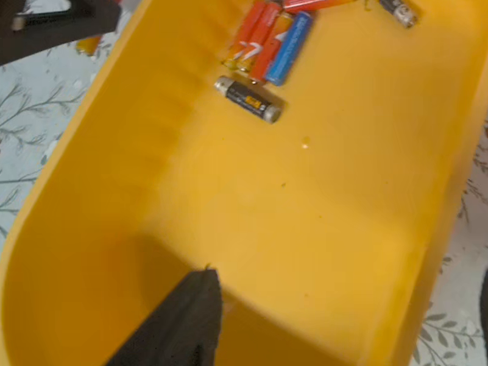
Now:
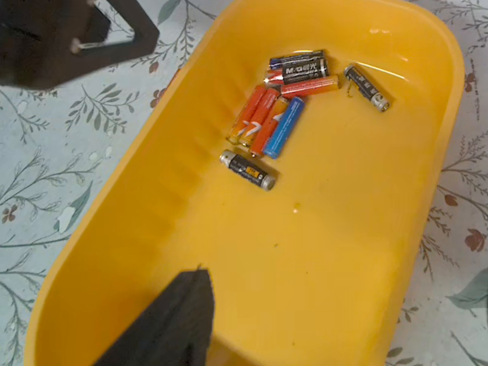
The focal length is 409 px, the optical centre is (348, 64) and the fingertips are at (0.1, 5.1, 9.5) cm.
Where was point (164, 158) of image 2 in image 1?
[146, 89]
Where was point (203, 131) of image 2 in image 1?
[192, 55]
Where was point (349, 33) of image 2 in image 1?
out of view
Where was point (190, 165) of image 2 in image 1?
[180, 95]
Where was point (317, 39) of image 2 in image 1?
out of view
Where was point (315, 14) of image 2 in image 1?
out of view
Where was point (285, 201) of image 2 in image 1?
[293, 135]
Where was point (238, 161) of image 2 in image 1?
[236, 89]
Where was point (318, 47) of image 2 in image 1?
out of view
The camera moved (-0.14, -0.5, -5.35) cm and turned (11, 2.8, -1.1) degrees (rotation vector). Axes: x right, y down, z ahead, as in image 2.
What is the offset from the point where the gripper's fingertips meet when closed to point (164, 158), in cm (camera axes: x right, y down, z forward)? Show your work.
In image 1: (146, 89)
Lens distortion: small
With the camera's turn undone = (146, 89) rotated by (-11, -2.8, 1.1) degrees = (113, 167)
Parallax in x = 113 − 164 = -51 px
Pixels from centre = 113 − 348 = -235 px
Depth = (focal length × move right − pixels from centre × move ahead) / parallax = (409 × (-0.14) − (-235) × (-5.35)) / (-51) = (-57.26 − 1257.25) / (-51) = -1314.51 / (-51) = 25.8 cm
Right of the camera ≈ -11.7 cm
Down from the camera ≈ 5.5 cm
From the fingertips = (right, down, depth) − fingertips = (-11.7, 5.5, 25.8) − (0.1, 5.1, 9.5) = (-11.8, 0.4, 16.3) cm
If I closed now, would that point be between the fingertips? no
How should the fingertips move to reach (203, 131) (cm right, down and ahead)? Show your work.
In image 1: (192, 55)
Lens distortion: small
With the camera's turn undone = (192, 55) rotated by (-11, -2.8, 1.1) degrees = (166, 132)
Parallax in x = 166 − 203 = -37 px
Pixels from centre = 166 − 348 = -182 px
Depth = (focal length × move right − pixels from centre × move ahead) / parallax = (409 × (-0.14) − (-182) × (-5.35)) / (-37) = (-57.26 − 973.7) / (-37) = -1030.96 / (-37) = 27.9 cm
Right of the camera ≈ -9.9 cm
Down from the camera ≈ 4.2 cm
From the fingertips = (right, down, depth) − fingertips = (-9.9, 4.2, 27.9) − (0.1, 5.1, 9.5) = (-10.0, -0.9, 18.4) cm
If I closed now, would that point be between the fingertips? no
